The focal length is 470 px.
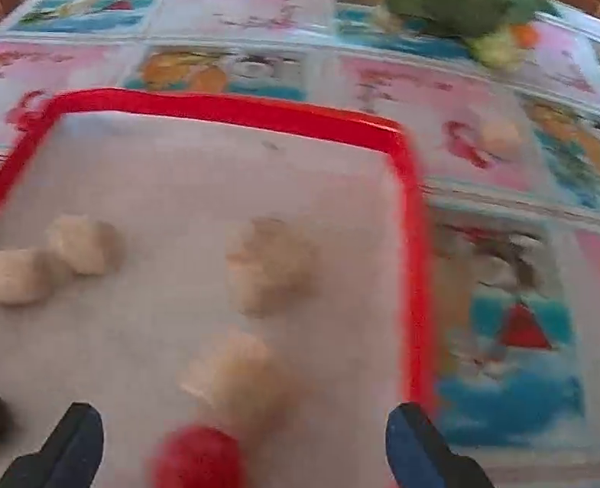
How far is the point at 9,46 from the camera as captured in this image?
31.3 centimetres

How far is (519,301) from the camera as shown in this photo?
0.21m

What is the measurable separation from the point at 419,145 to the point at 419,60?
11.2 cm

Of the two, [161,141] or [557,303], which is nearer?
[557,303]

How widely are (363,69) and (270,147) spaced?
119mm

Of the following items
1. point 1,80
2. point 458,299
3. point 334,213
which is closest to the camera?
point 458,299

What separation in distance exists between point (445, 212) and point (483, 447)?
0.12 metres

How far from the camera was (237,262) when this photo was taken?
175 millimetres

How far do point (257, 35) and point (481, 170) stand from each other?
0.20m

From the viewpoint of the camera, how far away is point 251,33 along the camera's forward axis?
344mm

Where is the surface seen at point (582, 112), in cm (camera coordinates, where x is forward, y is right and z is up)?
(33.7, 24.3, 11.6)

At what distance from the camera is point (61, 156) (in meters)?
0.23

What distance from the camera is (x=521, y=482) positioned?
0.16 m

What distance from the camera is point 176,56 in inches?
12.39

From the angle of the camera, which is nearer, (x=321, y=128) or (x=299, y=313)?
(x=299, y=313)

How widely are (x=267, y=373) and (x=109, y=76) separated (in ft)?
0.82

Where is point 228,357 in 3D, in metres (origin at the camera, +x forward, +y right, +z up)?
(0.151, -0.023, -0.038)

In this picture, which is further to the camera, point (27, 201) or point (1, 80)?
point (1, 80)

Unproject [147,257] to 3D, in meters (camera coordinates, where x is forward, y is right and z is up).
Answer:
(0.201, -0.068, -0.005)

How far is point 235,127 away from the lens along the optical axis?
0.805 ft

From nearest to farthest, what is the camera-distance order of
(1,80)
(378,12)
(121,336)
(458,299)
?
1. (121,336)
2. (458,299)
3. (1,80)
4. (378,12)

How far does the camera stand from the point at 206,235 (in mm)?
212

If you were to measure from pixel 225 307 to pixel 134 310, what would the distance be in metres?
0.04
